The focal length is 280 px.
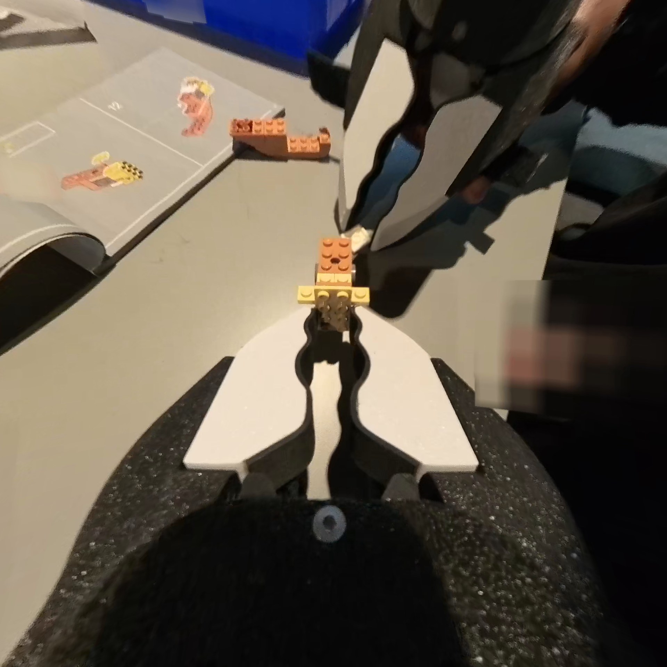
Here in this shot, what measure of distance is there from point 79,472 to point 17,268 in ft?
0.404

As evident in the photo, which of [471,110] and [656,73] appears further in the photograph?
[656,73]

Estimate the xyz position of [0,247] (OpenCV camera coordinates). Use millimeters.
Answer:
(-152, -39, 128)

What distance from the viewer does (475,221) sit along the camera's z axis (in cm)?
21.7

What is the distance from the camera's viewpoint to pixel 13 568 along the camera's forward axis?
0.115 m

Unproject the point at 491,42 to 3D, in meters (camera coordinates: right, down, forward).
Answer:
(0.068, -0.125, 0.120)

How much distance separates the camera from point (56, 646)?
0.124 feet

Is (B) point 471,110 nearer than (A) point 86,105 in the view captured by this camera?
Yes

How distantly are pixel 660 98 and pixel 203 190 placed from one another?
34.3cm

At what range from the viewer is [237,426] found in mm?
71

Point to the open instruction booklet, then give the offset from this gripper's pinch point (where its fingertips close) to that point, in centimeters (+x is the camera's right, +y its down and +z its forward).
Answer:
(119, 126), offset (-15.8, -14.2, 6.4)

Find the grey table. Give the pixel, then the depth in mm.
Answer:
(144, 306), 163 mm

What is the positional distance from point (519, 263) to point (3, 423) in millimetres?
318

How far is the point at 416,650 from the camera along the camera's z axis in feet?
0.121

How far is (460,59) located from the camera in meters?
0.130

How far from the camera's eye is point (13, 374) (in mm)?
142

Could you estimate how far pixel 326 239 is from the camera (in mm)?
142

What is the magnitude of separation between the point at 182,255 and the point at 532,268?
0.798 ft

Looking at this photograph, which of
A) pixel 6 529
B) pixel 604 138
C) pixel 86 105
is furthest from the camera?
pixel 604 138
